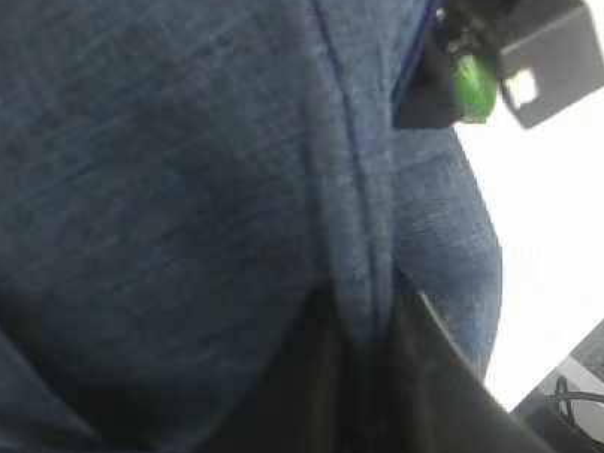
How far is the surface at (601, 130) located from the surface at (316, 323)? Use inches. 13.7 inches
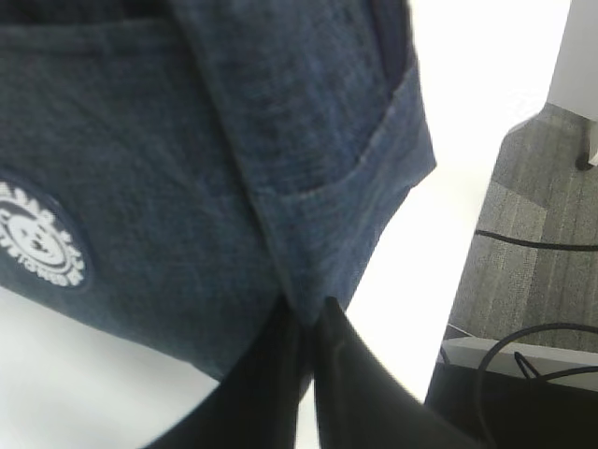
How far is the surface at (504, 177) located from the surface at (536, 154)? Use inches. 5.8 inches
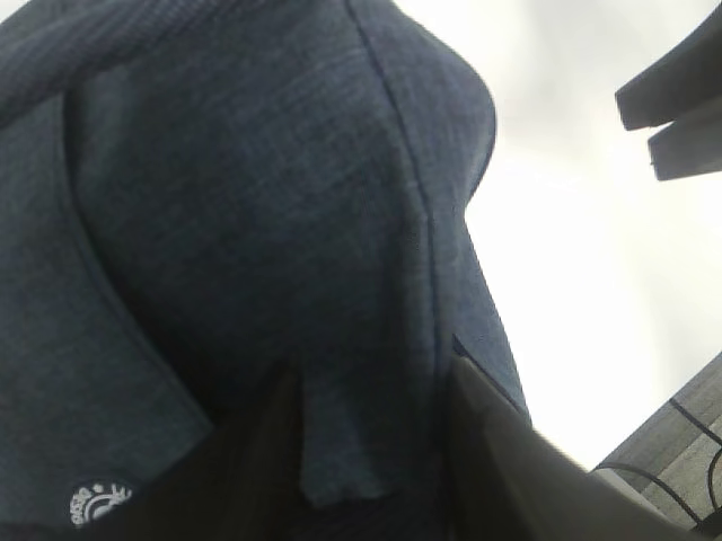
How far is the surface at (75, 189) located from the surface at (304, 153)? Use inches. 2.0 inches
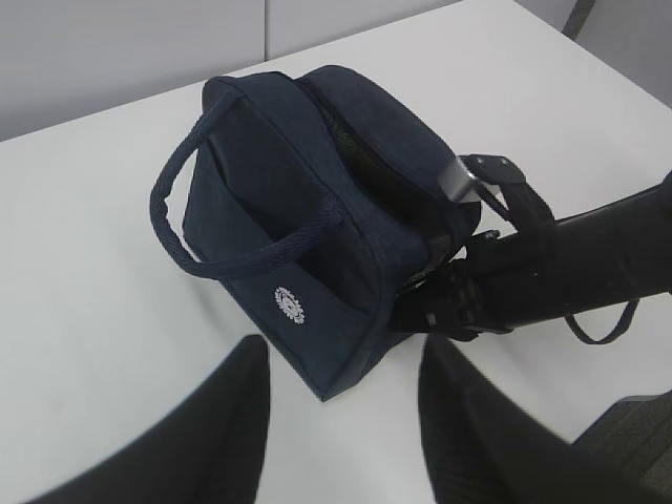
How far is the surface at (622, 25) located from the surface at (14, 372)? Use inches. 48.0 inches
